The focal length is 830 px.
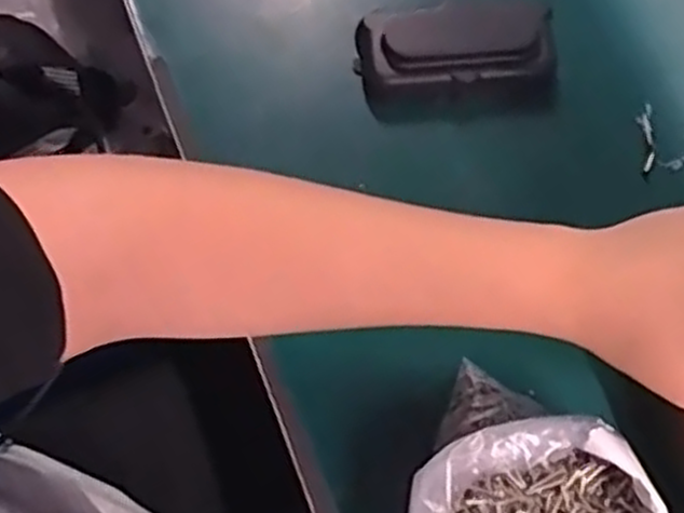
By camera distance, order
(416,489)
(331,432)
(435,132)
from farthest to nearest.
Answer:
(435,132) > (331,432) > (416,489)

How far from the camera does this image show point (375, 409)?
0.409 meters

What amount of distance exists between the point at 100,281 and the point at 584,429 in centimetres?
20.8

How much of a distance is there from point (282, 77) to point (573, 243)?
20.6 cm

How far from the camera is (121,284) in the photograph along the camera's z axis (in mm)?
308

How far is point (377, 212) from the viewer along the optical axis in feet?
1.103

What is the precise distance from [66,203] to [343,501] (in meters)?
0.193

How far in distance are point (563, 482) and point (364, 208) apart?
15.1 centimetres

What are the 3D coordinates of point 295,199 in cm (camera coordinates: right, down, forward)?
(-1.9, -2.3, 33.0)

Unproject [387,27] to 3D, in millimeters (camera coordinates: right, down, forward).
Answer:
(25, -122, 442)

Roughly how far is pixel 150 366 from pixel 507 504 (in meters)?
0.343

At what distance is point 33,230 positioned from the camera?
0.979 ft

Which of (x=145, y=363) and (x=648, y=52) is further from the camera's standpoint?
(x=145, y=363)

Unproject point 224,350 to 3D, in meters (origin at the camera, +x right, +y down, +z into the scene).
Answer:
(-0.089, 0.072, 0.635)

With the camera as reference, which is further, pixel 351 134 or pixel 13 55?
pixel 13 55

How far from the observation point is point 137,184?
32.4 centimetres

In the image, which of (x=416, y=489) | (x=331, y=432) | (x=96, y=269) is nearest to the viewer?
(x=96, y=269)

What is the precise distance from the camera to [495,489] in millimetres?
359

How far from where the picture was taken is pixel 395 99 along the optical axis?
449 mm

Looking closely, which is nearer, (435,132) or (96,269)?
(96,269)

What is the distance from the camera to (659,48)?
0.473 metres

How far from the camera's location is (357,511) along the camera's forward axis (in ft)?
1.305

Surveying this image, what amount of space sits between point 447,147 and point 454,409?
0.147 meters
